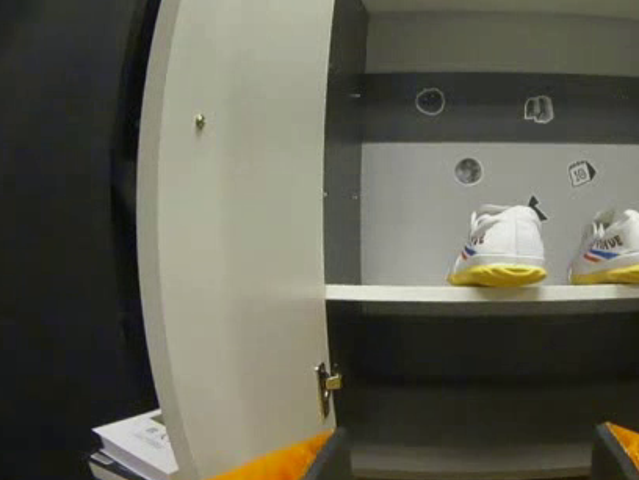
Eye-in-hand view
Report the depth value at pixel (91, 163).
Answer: 0.908 m
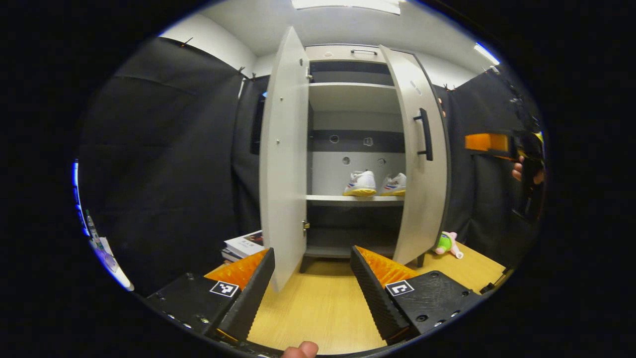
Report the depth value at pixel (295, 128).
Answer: 0.355 m
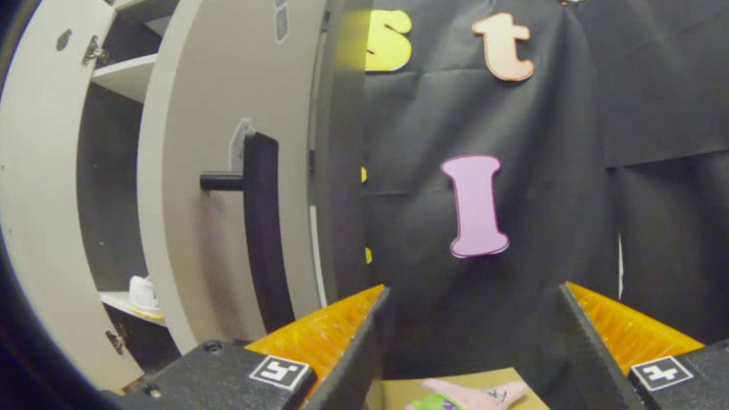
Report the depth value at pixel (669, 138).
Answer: 0.527 m
